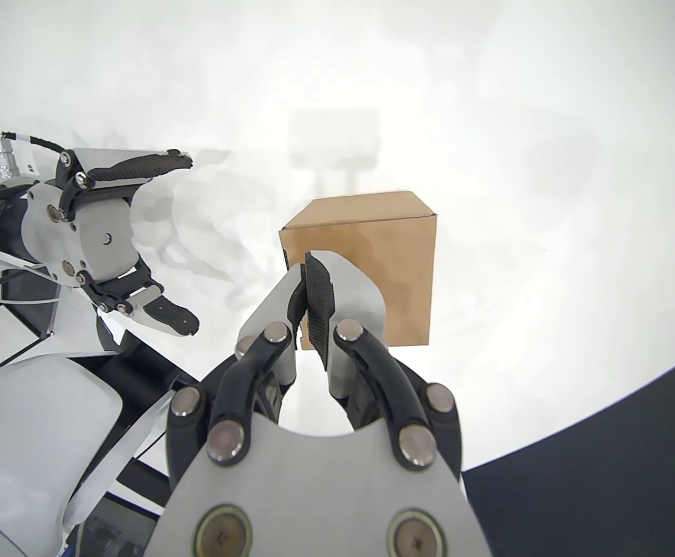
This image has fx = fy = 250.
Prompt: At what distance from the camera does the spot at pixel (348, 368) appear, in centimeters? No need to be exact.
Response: 8 centimeters.

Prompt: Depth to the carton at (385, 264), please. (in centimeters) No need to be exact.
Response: 13 centimeters.

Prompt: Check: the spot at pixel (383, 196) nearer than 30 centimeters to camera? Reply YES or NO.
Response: YES.

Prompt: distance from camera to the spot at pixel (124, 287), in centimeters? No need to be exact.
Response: 18 centimeters.

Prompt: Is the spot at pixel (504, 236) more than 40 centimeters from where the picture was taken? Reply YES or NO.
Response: NO.

